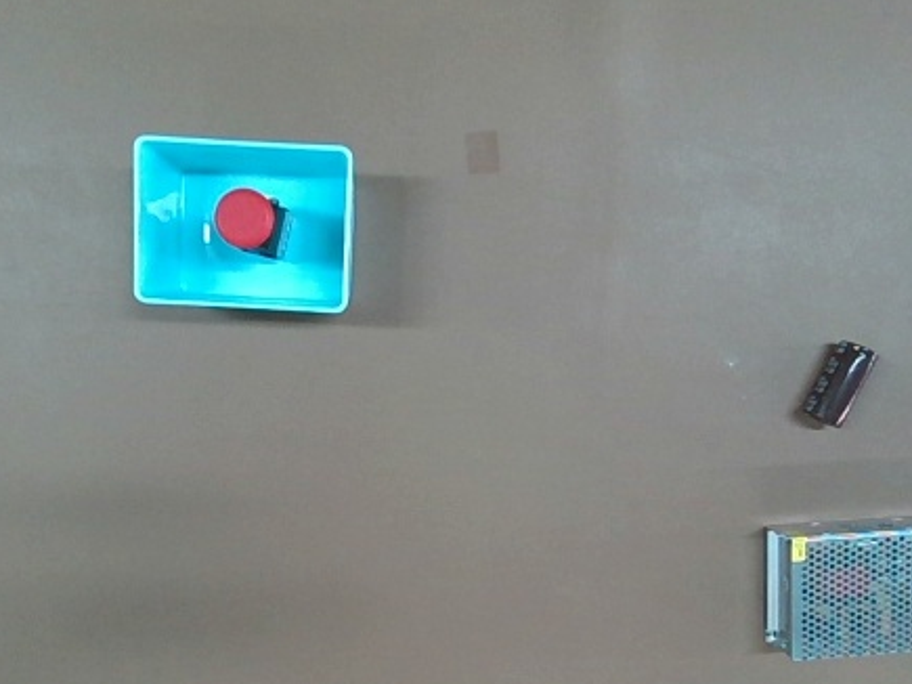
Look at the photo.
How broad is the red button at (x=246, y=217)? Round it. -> about 4 cm
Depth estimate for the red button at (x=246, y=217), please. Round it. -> about 52 cm
